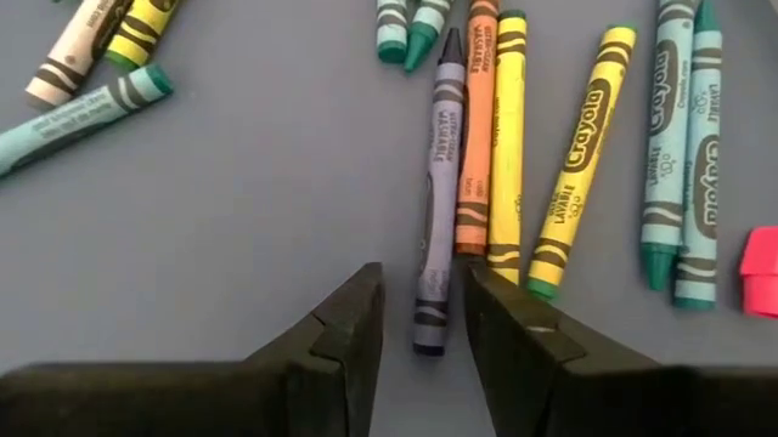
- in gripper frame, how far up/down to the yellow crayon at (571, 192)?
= up 2.4 cm
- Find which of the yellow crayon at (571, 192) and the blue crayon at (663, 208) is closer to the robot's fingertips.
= yellow crayon
